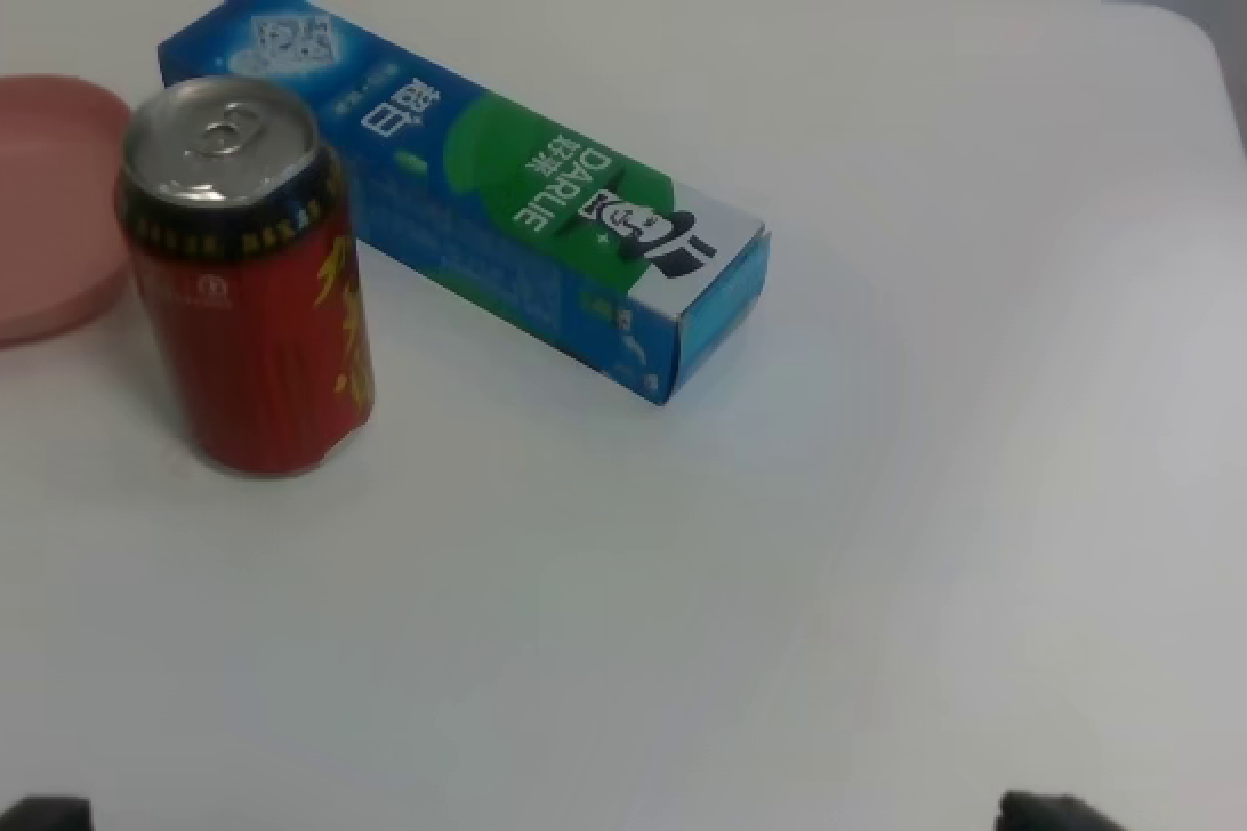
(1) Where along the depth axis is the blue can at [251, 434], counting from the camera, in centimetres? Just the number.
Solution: Not in frame.
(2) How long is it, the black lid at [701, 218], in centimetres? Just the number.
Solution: Not in this picture.
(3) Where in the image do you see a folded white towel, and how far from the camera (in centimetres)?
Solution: Not in frame.
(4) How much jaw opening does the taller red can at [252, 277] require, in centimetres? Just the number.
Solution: 6.5
